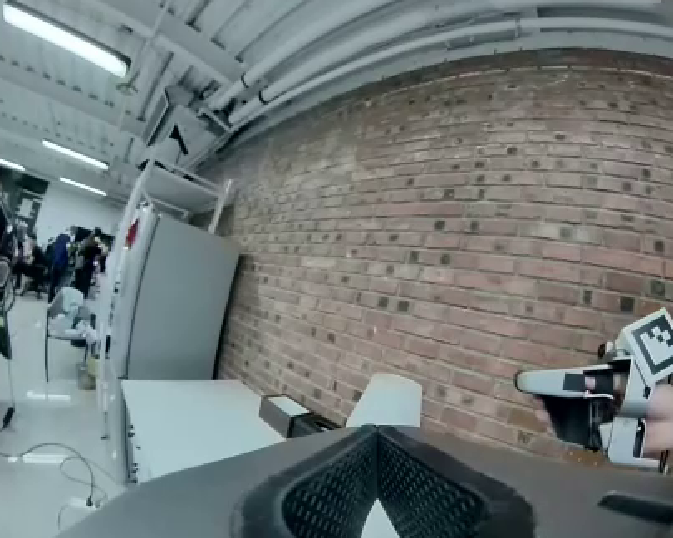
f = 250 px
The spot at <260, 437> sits 78.7 cm from the camera.
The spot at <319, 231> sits 119.1 cm from the camera.
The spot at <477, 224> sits 72.6 cm from the camera.
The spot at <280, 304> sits 123.5 cm from the camera.
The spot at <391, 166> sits 102.9 cm from the camera.
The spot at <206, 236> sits 134.9 cm from the camera.
